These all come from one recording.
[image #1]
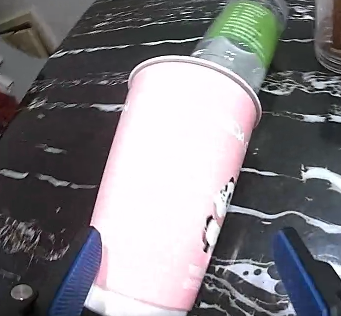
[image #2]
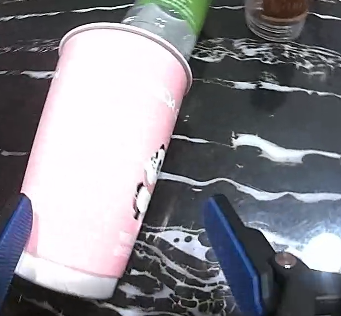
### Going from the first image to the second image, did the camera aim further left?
no

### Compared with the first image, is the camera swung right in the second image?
yes

